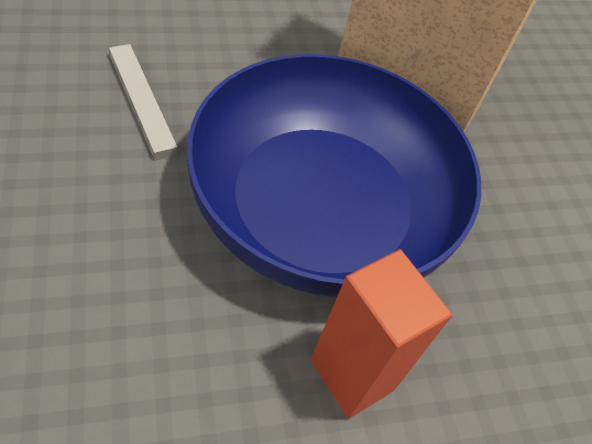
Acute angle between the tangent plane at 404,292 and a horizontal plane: 0°
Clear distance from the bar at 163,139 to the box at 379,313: 144 millimeters
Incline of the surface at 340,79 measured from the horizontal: 72°
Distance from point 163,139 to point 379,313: 188 millimeters
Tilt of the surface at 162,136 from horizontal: 0°
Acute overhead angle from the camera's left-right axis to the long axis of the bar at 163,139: 65°
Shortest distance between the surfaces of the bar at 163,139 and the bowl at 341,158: 23 millimeters
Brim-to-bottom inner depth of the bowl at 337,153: 37 millimeters
